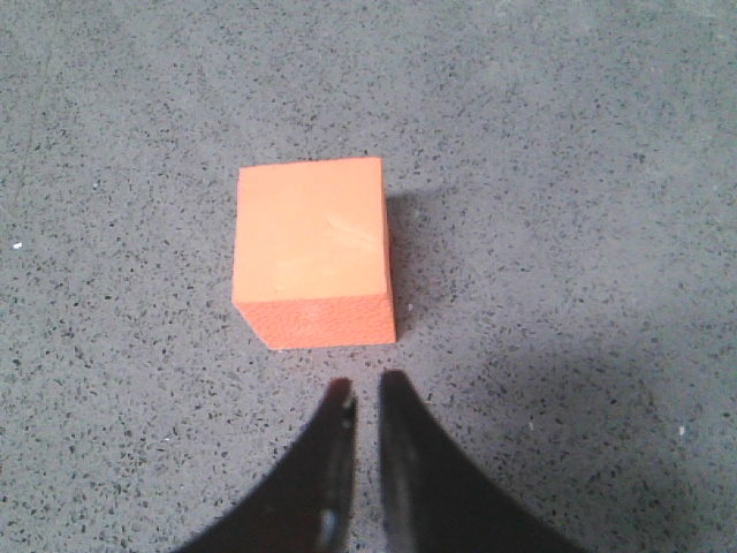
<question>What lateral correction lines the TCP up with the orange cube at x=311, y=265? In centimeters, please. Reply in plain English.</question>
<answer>The horizontal offset in the image from the tool tip to the orange cube at x=311, y=265 is 2.4 cm left.</answer>
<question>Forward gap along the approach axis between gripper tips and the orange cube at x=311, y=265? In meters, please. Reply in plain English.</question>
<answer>Along the gripper's pointing direction, the orange cube at x=311, y=265 lies ahead of the fingertips by 0.104 m.</answer>
